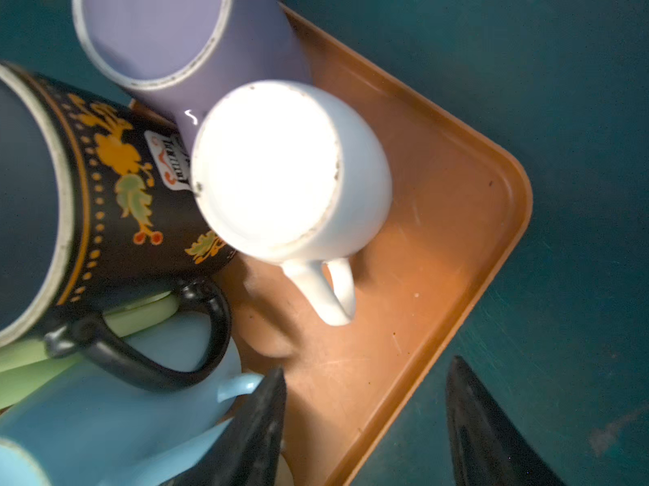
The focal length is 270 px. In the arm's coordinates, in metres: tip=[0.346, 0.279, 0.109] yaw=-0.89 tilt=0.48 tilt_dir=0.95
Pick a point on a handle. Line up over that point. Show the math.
Handle: at (331, 301)
Spot straight below the gripper: (372, 305)
Gap right in the picture ≈ -0.015 m
Gap up in the picture ≈ 0.018 m
Picture right, in the arm's axes = (cos(yaw), sin(yaw)) = (cos(-0.89), sin(-0.89)) = (0.629, -0.777)
Picture up, in the arm's axes = (-sin(yaw), cos(yaw)) = (0.777, 0.629)
Move = gap right × picture right + gap up × picture up = -0.015 × (0.629, -0.777) + 0.018 × (0.777, 0.629) = (0.005, 0.023) m
Goal = tip + move = (0.346, 0.279) + (0.005, 0.023) = (0.351, 0.302) m
Length of the move = √(0.005² + 0.023²) = 0.024 m
Lined up already (within 0.02 m)? 0.024 ≥ 0.02, so no
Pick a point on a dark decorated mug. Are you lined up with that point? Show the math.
Dark decorated mug: at (88, 233)
Spot straight below the gripper: (372, 305)
Gap right in the picture ≈ -0.093 m
Gap up in the picture ≈ 0.047 m
Picture right, in the arm's axes = (cos(yaw), sin(yaw)) = (cos(-0.89), sin(-0.89)) = (0.629, -0.777)
Picture up, in the arm's axes = (-sin(yaw), cos(yaw)) = (0.777, 0.629)
Move = gap right × picture right + gap up × picture up = -0.093 × (0.629, -0.777) + 0.047 × (0.777, 0.629) = (-0.022, 0.102) m
Goal = tip + move = (0.346, 0.279) + (-0.022, 0.102) = (0.324, 0.381) m
Length of the move = √((-0.022)² + 0.102²) = 0.104 m
Lined up (within 0.02 m)? 0.104 ≥ 0.02, so no
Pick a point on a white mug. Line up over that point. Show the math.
White mug: at (293, 179)
Spot straight below the gripper: (372, 305)
Gap right in the picture ≈ -0.018 m
Gap up in the picture ≈ 0.065 m
Picture right, in the arm's axes = (cos(yaw), sin(yaw)) = (cos(-0.89), sin(-0.89)) = (0.629, -0.777)
Picture up, in the arm's axes = (-sin(yaw), cos(yaw)) = (0.777, 0.629)
Move = gap right × picture right + gap up × picture up = -0.018 × (0.629, -0.777) + 0.065 × (0.777, 0.629) = (0.039, 0.055) m
Goal = tip + move = (0.346, 0.279) + (0.039, 0.055) = (0.385, 0.334) m
Length of the move = √(0.039² + 0.055²) = 0.067 m
Lined up already (within 0.02 m)? 0.067 ≥ 0.02, so no
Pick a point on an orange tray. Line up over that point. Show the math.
Orange tray: at (426, 269)
Spot straight below the gripper: (372, 305)
Gap right in the picture ≈ 0.036 m
Gap up in the picture ≈ 0.025 m
Picture right, in the arm's axes = (cos(yaw), sin(yaw)) = (cos(-0.89), sin(-0.89)) = (0.629, -0.777)
Picture up, in the arm's axes = (-sin(yaw), cos(yaw)) = (0.777, 0.629)
Move = gap right × picture right + gap up × picture up = 0.036 × (0.629, -0.777) + 0.025 × (0.777, 0.629) = (0.042, -0.012) m
Goal = tip + move = (0.346, 0.279) + (0.042, -0.012) = (0.388, 0.267) m
Length of the move = √(0.042² + (-0.012)²) = 0.044 m
Lined up already (within 0.02 m)? 0.044 ≥ 0.02, so no
